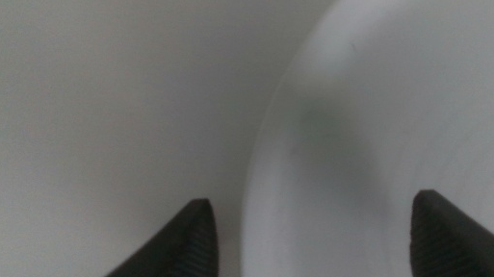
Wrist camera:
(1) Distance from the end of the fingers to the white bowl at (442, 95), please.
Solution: Something like 5.4 cm.
